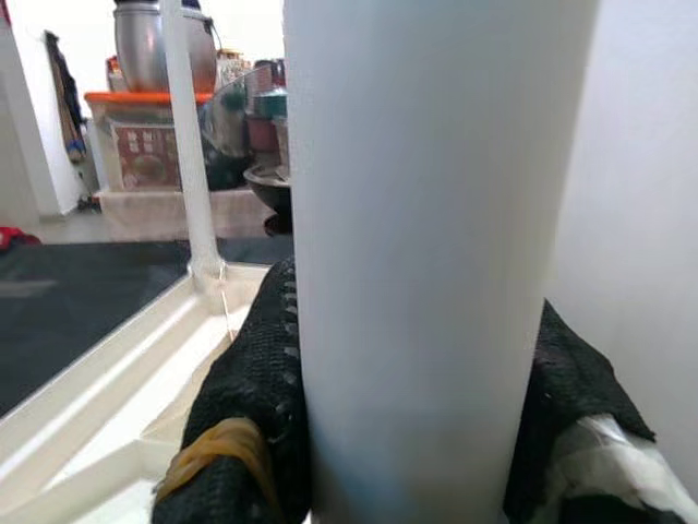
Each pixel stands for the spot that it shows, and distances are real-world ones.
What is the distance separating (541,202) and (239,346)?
0.046m

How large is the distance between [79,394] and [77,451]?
0.177ft

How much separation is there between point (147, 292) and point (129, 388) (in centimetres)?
17.1

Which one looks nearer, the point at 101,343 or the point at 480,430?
the point at 480,430

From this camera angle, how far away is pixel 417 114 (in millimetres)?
52

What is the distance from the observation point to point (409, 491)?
2.30 inches

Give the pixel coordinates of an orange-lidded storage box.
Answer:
[147, 138]

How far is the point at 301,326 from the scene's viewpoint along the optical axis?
0.198 ft

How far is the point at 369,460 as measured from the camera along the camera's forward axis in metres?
0.058

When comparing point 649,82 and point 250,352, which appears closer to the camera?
point 250,352

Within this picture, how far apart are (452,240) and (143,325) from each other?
1.402ft

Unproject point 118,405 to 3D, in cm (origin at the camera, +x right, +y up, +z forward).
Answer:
(-17.1, -11.1, 33.0)

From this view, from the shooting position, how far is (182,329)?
0.425 meters

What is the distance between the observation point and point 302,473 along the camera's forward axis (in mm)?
61

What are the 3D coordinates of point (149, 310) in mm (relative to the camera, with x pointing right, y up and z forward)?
(-196, -53, 439)

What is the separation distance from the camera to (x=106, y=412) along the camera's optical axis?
12.68 inches

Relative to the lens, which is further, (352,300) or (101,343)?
(101,343)

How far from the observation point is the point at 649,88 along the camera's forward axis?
16.53 inches

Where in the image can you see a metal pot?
(152, 44)
